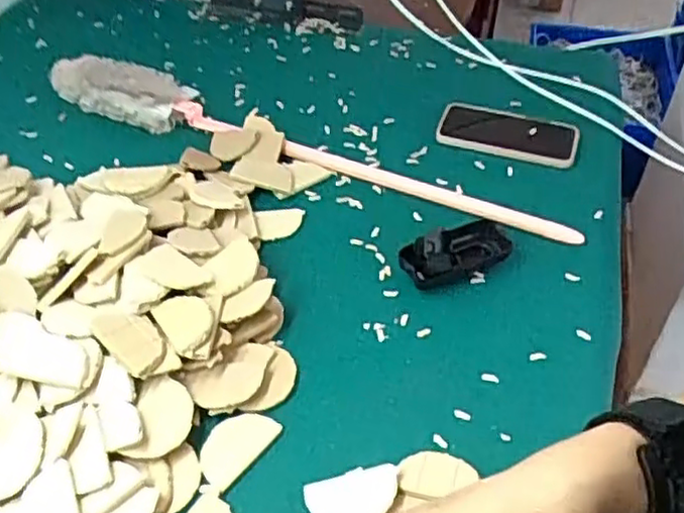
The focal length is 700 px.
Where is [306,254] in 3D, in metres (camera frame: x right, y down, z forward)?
(-0.036, -0.002, 0.711)

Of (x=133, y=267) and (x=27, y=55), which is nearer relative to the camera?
(x=133, y=267)

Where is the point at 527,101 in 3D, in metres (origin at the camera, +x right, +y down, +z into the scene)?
(0.227, -0.190, 0.864)

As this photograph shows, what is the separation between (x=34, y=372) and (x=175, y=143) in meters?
0.374

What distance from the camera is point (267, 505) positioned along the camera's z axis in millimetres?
522

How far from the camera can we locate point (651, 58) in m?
1.669

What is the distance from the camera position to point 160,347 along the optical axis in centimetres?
57.3

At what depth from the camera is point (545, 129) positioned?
837 millimetres

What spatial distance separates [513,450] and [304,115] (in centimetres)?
49.8

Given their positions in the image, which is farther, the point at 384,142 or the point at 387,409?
the point at 384,142

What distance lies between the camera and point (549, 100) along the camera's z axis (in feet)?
2.815

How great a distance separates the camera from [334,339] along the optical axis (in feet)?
2.087

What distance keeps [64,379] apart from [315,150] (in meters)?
0.384

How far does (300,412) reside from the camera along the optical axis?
582 mm

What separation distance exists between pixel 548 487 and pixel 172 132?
696 millimetres

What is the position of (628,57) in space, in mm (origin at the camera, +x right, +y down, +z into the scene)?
(684, -477, 1686)

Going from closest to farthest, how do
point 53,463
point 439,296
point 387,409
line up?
point 53,463 < point 387,409 < point 439,296

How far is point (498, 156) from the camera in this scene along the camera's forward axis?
80.8cm

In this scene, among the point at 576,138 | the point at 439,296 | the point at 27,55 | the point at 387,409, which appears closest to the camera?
the point at 387,409

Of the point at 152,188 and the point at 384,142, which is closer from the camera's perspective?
the point at 152,188

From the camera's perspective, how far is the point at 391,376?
608 millimetres

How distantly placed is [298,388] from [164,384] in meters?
0.110

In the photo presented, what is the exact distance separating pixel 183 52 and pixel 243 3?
134mm
